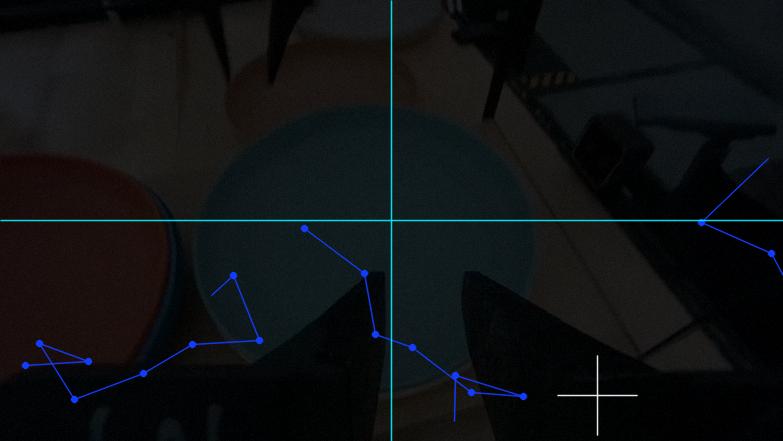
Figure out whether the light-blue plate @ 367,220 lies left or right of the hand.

left

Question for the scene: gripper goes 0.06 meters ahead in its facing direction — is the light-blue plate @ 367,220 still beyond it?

Yes

